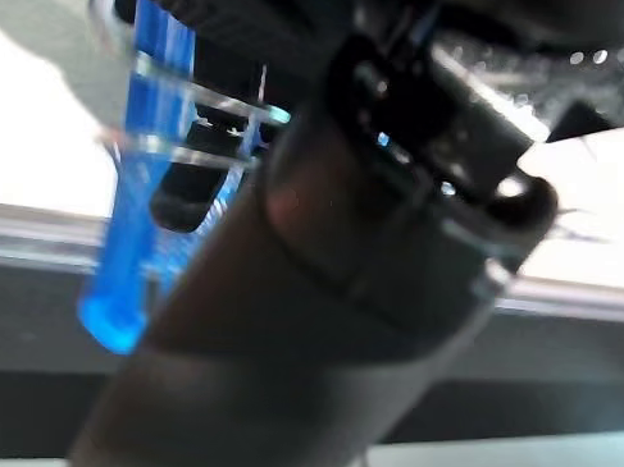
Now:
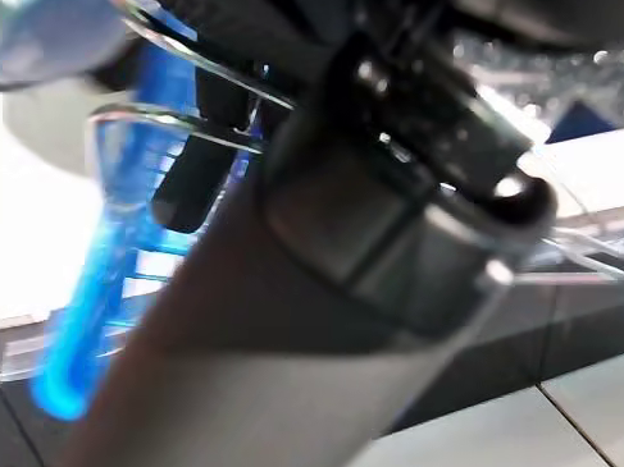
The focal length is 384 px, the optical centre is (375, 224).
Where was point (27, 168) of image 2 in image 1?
out of view
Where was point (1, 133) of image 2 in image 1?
out of view
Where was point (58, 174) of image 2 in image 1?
out of view
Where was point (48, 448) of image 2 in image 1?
out of view
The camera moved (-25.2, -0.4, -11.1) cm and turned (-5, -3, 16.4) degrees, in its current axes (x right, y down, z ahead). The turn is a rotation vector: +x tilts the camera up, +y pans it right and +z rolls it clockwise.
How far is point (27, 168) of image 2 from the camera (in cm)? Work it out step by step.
In image 1: out of view, so can't triangulate
Estimated depth ≈ 48.9 cm
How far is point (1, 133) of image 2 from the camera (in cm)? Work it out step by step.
In image 1: out of view, so can't triangulate
Estimated depth ≈ 46.5 cm
